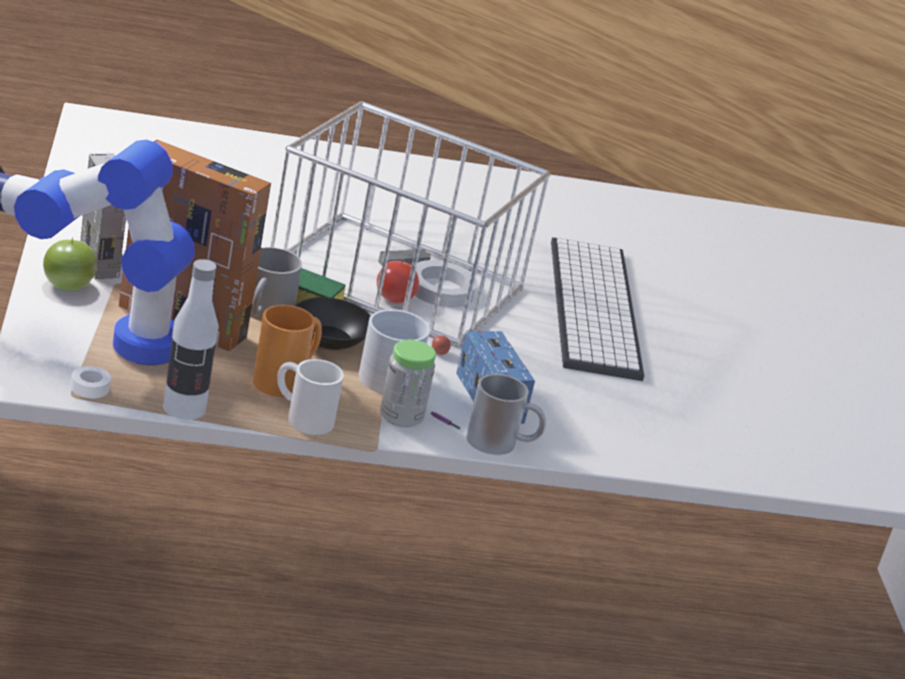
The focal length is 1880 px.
Between the mug at (284, 345) and the bottle at (192, 348), what's the distance?
Answer:
0.16 meters or so.
Tell me the distance from the viewpoint to the jar at (408, 383).
Answer:
Close to 2.67 meters.
What distance is the spot at pixel (146, 257) from the camera at?
Answer:
Estimated at 2.65 meters.
Give me the depth of the bottle at (192, 348).
Answer:
It's about 2.57 meters away.
